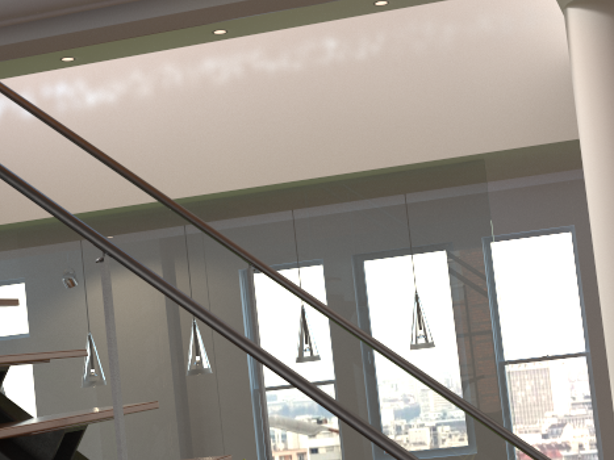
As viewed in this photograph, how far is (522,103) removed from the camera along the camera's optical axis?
4.31 metres

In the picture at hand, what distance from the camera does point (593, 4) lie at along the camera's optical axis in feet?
11.3

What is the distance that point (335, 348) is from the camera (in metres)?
4.65

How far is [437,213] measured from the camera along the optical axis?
4.54m

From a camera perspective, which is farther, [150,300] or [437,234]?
[150,300]

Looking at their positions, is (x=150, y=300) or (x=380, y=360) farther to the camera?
(x=150, y=300)

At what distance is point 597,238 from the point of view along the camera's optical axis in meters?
3.46

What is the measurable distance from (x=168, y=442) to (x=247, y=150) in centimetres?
124

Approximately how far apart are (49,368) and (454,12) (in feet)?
7.38

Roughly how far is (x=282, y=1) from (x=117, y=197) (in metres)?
2.70

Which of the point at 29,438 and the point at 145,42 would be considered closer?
the point at 29,438

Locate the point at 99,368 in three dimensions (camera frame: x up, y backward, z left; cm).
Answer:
(-58, -498, 85)

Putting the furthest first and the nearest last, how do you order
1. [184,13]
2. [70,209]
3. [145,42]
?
[70,209] → [145,42] → [184,13]

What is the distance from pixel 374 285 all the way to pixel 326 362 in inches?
14.1

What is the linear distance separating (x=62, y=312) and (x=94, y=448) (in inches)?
23.1

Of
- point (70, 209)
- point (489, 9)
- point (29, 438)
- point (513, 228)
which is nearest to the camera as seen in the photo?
point (29, 438)

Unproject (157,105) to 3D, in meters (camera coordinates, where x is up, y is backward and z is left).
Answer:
(0.50, -4.80, 0.59)

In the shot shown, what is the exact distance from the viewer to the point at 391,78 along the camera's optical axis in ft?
14.7

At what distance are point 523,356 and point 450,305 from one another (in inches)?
187

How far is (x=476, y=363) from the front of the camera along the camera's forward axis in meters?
4.45

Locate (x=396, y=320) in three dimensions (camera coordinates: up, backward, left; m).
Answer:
(-0.35, -4.57, -0.35)

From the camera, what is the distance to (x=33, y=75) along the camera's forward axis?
197 inches

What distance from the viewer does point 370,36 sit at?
4522mm
